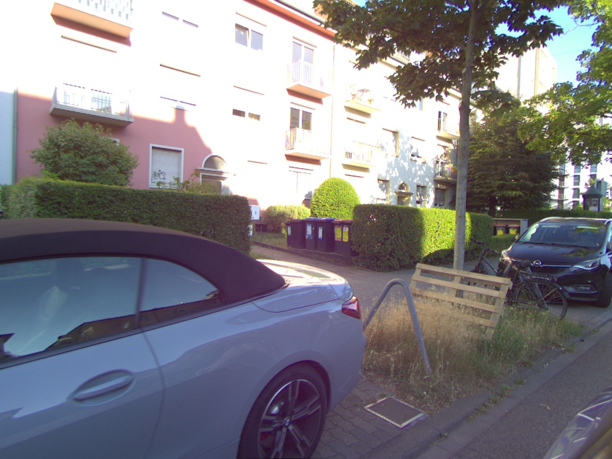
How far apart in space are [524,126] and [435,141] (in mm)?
8849

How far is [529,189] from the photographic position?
24.0 m

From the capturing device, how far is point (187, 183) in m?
12.6

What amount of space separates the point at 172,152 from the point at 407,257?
928cm

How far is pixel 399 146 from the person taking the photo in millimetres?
23691

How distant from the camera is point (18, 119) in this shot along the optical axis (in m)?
10.8

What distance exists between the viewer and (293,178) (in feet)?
60.4

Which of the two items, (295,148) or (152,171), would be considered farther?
(295,148)

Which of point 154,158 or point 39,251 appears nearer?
point 39,251

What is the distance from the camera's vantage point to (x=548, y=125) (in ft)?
56.1

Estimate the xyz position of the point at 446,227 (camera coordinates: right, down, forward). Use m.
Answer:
(4.34, -0.05, 11.97)

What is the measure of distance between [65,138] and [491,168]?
79.5ft

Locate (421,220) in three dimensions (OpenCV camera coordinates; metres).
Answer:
(3.30, -0.25, 11.09)

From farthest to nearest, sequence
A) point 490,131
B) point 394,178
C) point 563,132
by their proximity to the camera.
point 490,131 → point 394,178 → point 563,132

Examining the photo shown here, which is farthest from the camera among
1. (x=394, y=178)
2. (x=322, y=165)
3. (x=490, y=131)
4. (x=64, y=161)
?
(x=490, y=131)

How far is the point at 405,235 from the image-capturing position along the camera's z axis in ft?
34.9

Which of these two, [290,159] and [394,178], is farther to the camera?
[394,178]

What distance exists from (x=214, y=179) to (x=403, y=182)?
13738 mm

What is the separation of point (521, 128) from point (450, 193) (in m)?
10.5

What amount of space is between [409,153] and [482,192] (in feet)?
19.1

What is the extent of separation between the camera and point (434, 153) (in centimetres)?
2628

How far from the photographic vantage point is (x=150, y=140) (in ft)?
44.0

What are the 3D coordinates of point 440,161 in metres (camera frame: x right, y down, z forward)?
(9.29, -4.58, 26.90)
